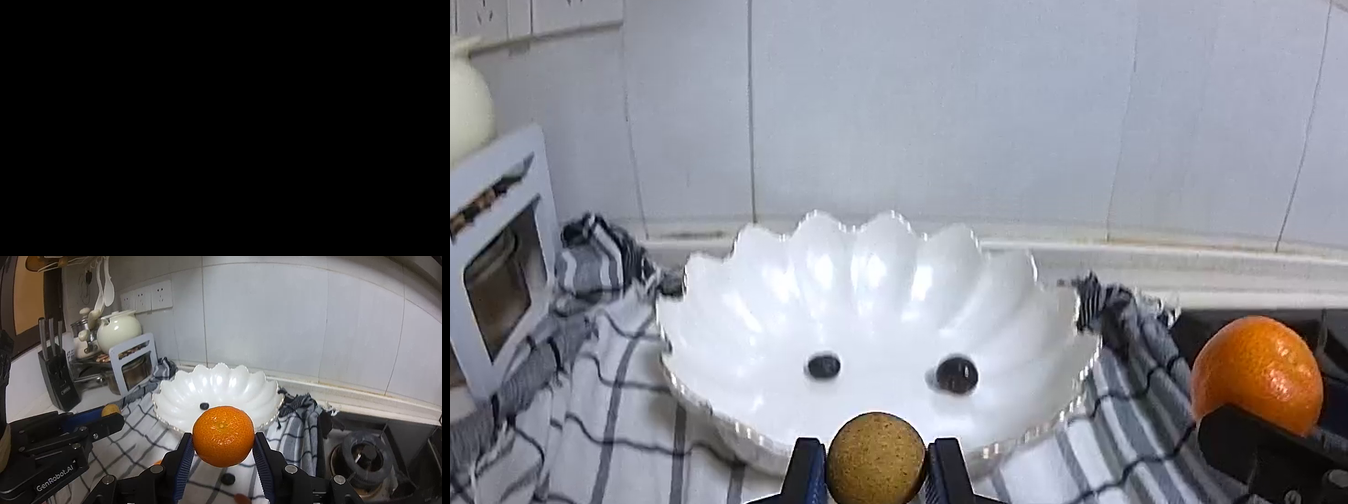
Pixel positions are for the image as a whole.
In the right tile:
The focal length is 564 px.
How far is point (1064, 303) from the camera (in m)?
0.394
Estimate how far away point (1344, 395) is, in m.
0.132
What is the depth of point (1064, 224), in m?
0.529
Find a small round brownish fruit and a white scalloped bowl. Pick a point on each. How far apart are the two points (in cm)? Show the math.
Small round brownish fruit: pixel (876, 465), depth ≈ 11.7 cm
White scalloped bowl: pixel (872, 319), depth ≈ 46.0 cm
Gap across the image ≈ 2.6 cm
Depth gap = 46.0 − 11.7 = 34.3 cm
Straight-line distance = √(gap across the image² + depth gap²) = √(2.6² + 34.3²) = 34.4 cm
